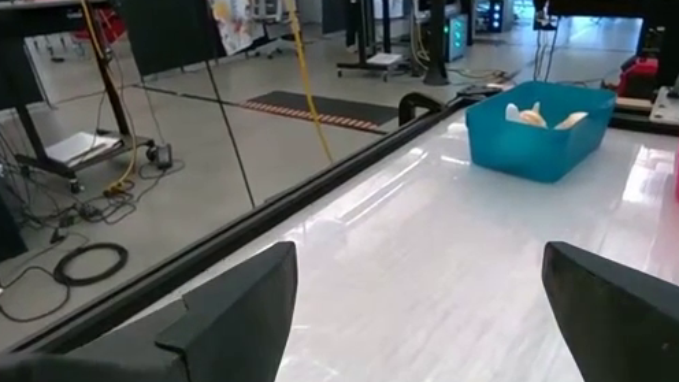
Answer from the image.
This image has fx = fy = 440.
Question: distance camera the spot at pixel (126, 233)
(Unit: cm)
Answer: The depth is 201 centimetres.

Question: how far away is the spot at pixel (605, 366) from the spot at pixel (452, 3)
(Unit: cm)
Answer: It comes to 429 centimetres.

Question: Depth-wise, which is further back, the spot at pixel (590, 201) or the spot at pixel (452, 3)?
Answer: The spot at pixel (452, 3), by depth.

